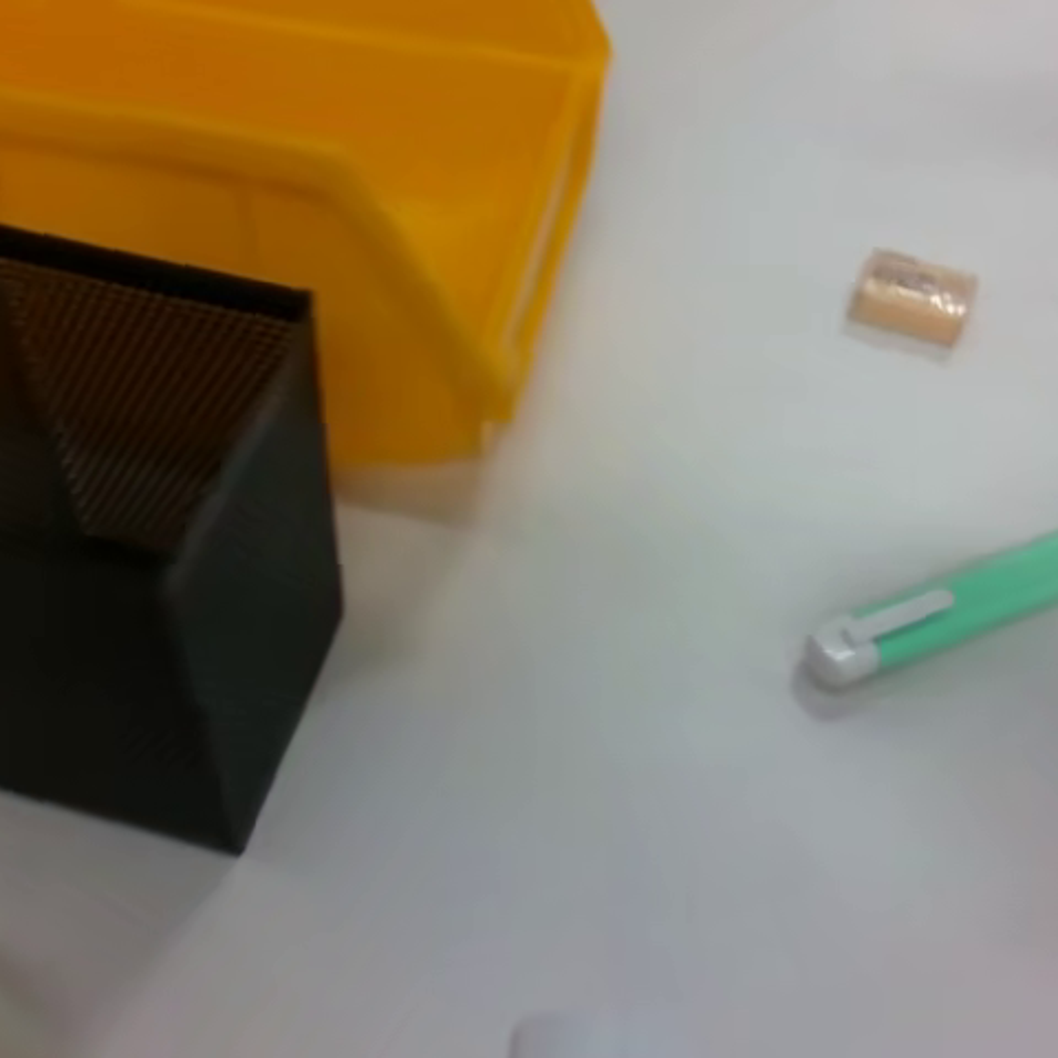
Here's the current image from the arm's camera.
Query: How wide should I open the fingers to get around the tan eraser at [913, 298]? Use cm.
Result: 3.4
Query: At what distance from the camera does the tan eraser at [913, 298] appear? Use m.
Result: 0.405
